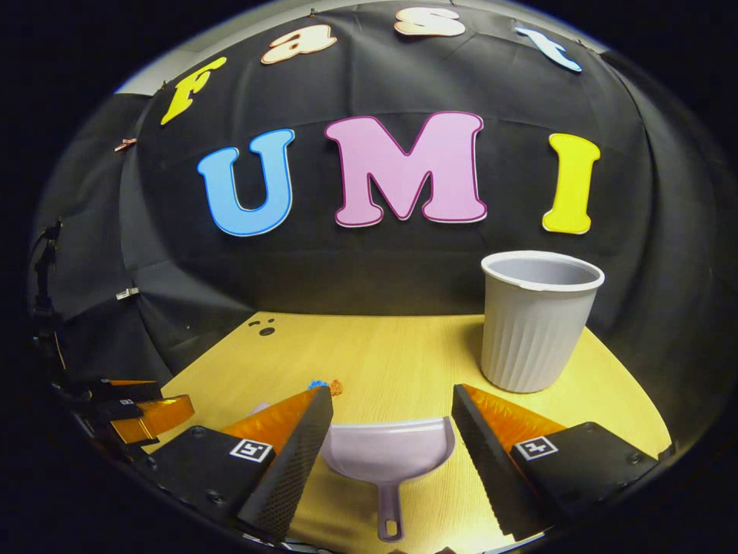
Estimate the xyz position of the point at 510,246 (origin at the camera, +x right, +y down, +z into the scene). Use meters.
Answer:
(0.348, -0.088, 0.531)

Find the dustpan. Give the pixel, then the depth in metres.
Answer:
(387, 453), 0.267 metres

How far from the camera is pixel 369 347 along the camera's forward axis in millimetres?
562

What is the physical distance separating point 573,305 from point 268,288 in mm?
734

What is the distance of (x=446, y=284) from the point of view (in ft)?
2.007

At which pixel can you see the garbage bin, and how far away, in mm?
(536, 323), 282 mm

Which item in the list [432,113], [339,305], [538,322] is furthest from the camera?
[339,305]

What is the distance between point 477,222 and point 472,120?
0.937 ft

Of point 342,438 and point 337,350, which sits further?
point 337,350

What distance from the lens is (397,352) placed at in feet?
1.738

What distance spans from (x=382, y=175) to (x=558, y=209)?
44.4 cm

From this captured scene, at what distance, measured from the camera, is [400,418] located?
343mm

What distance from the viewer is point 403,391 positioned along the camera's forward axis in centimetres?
40.8

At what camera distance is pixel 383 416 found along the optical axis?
351mm

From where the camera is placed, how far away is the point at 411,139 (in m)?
0.466

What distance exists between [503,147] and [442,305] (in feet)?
1.615

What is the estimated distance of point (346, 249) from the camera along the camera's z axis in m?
0.608

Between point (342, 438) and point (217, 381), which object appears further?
point (217, 381)

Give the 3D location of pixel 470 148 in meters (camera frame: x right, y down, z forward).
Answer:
(0.220, -0.330, 0.449)
